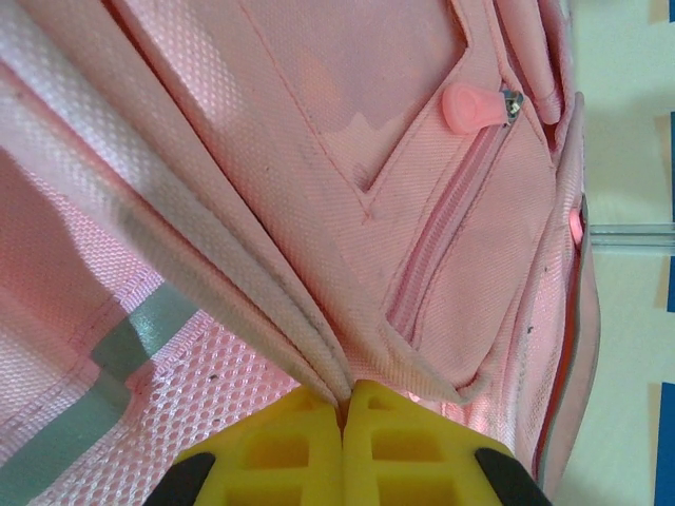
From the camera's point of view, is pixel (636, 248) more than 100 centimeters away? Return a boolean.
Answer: false
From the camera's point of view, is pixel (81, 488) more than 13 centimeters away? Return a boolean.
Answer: false
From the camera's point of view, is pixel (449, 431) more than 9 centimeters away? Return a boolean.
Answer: false
